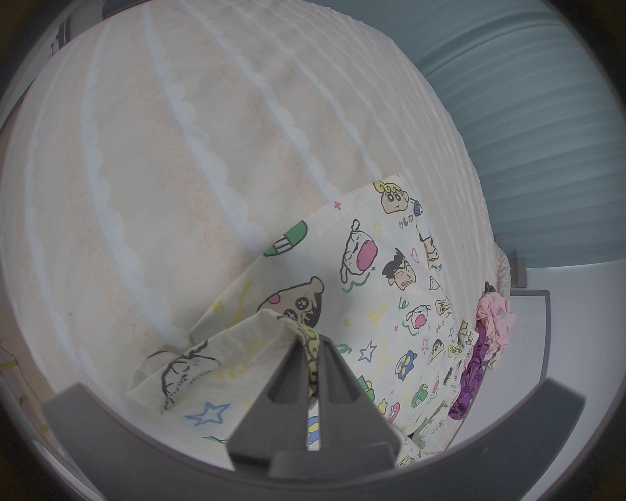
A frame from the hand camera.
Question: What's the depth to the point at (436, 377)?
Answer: 22.4 cm

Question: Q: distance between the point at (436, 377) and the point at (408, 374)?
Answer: 13.1 cm

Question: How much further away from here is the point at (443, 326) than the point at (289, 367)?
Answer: 16.4 cm

